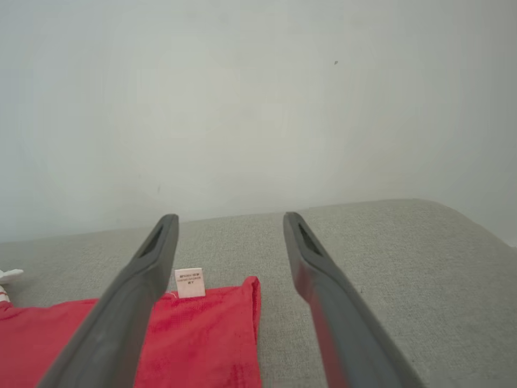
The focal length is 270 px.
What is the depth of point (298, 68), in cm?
47.8
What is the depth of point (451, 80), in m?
0.480
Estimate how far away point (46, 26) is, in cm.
45.0
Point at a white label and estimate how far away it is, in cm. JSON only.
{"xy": [188, 276], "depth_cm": 25.3}
